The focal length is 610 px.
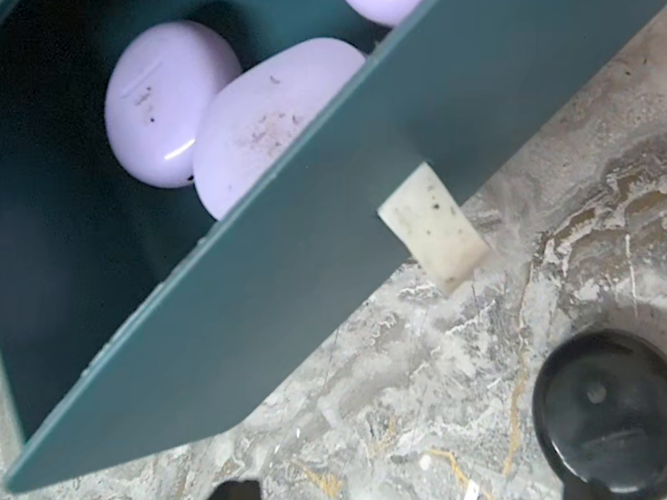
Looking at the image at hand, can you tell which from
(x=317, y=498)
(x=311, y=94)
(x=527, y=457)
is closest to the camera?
(x=311, y=94)

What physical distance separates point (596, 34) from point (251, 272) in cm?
8.8

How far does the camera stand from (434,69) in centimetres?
10.4

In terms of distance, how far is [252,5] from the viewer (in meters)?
0.194

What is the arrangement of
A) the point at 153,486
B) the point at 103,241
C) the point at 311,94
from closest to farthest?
the point at 311,94, the point at 103,241, the point at 153,486

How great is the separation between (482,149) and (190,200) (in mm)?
103

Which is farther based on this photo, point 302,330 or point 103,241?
point 103,241

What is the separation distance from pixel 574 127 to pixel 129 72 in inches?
6.11

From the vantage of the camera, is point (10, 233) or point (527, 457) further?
point (527, 457)

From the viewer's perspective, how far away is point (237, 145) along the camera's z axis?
0.162 m

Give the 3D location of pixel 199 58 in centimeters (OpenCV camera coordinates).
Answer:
(-4.0, -5.5, 18.6)

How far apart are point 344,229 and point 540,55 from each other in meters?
0.054

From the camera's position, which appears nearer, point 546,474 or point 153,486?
point 546,474

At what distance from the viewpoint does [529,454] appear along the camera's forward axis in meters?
0.218

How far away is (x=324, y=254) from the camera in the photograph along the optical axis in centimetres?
13.6

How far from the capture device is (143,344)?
0.126 meters

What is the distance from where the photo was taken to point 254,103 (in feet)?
0.530

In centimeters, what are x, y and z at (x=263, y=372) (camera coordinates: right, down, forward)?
(-1.7, 2.9, 17.1)

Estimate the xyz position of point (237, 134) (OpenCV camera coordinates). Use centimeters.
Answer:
(-2.4, -2.9, 16.3)

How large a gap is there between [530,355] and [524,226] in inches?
1.74

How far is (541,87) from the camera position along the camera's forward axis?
13.2cm

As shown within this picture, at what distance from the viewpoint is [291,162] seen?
0.105 m
